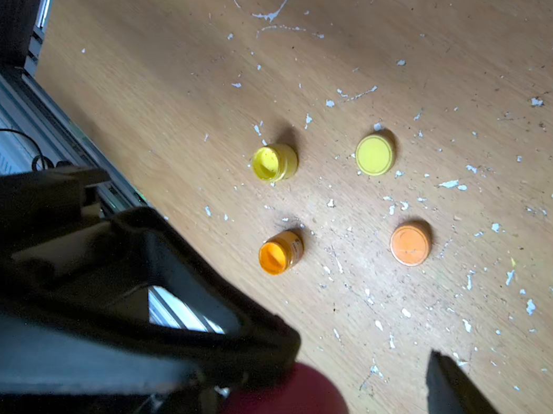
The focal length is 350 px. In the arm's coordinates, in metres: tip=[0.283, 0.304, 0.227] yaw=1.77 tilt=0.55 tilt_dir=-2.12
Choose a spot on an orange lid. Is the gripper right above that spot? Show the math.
Orange lid: at (410, 244)
Spot straight below the gripper: (315, 377)
Offset right in the image ~ -0.009 m (measured in the arm's xy plane; from this camera angle, the point appears right of the landing spot)
Offset up in the image ~ -0.020 m (measured in the arm's xy plane; from this camera angle, the point appears above the landing spot)
Image right, in the arm's axes = (cos(yaw), sin(yaw)) = (cos(1.77), sin(1.77)) = (-0.198, 0.980)
Image up, in the arm's axes = (-sin(yaw), cos(yaw)) = (-0.980, -0.198)
Move = offset right * image right + offset up * image up = -0.009 * (-0.198, 0.980) + (-0.020) * (-0.980, -0.198) = (0.021, -0.005) m
Target = tip + move = (0.283, 0.304) + (0.021, -0.005) = (0.304, 0.299) m
Length of the move = sqrt(0.021**2 + (-0.005)**2) = 0.022 m
Lined up (within 0.02 m)? 0.022 >= 0.02, so no
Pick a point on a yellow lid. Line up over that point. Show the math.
Yellow lid: at (374, 155)
Spot straight below the gripper: (315, 377)
Offset right in the image ~ -0.040 m (measured in the arm's xy plane; from this camera angle, the point appears right of the landing spot)
Offset up in the image ~ 0.048 m
Image right, in the arm's axes = (cos(yaw), sin(yaw)) = (cos(1.77), sin(1.77)) = (-0.198, 0.980)
Image up, in the arm's axes = (-sin(yaw), cos(yaw)) = (-0.980, -0.198)
Move = offset right * image right + offset up * image up = -0.040 * (-0.198, 0.980) + 0.048 * (-0.980, -0.198) = (-0.039, -0.049) m
Target = tip + move = (0.283, 0.304) + (-0.039, -0.049) = (0.244, 0.255) m
Length of the move = sqrt((-0.039)**2 + (-0.049)**2) = 0.063 m
Lined up to begin with (within 0.02 m)? 0.063 >= 0.02, so no
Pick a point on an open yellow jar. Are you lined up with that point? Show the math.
Open yellow jar: at (274, 163)
Spot straight below the gripper: (315, 377)
Offset right in the image ~ -0.131 m
Offset up in the image ~ 0.040 m
Image right, in the arm's axes = (cos(yaw), sin(yaw)) = (cos(1.77), sin(1.77)) = (-0.198, 0.980)
Image up, in the arm's axes = (-sin(yaw), cos(yaw)) = (-0.980, -0.198)
Move = offset right * image right + offset up * image up = -0.131 * (-0.198, 0.980) + 0.040 * (-0.980, -0.198) = (-0.013, -0.136) m
Target = tip + move = (0.283, 0.304) + (-0.013, -0.136) = (0.270, 0.168) m
Length of the move = sqrt((-0.013)**2 + (-0.136)**2) = 0.137 m
Lined up (within 0.02 m)? 0.137 >= 0.02, so no
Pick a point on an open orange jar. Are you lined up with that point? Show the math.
Open orange jar: at (280, 252)
Spot straight below the gripper: (315, 377)
Offset right in the image ~ -0.122 m
Offset up in the image ~ -0.037 m (measured in the arm's xy plane; from this camera angle, the point appears above the landing spot)
Image right, in the arm's axes = (cos(yaw), sin(yaw)) = (cos(1.77), sin(1.77)) = (-0.198, 0.980)
Image up, in the arm's axes = (-sin(yaw), cos(yaw)) = (-0.980, -0.198)
Move = offset right * image right + offset up * image up = -0.122 * (-0.198, 0.980) + (-0.037) * (-0.980, -0.198) = (0.060, -0.112) m
Target = tip + move = (0.283, 0.304) + (0.060, -0.112) = (0.343, 0.192) m
Length of the move = sqrt(0.060**2 + (-0.112)**2) = 0.127 m
Lined up (within 0.02 m)? 0.127 >= 0.02, so no
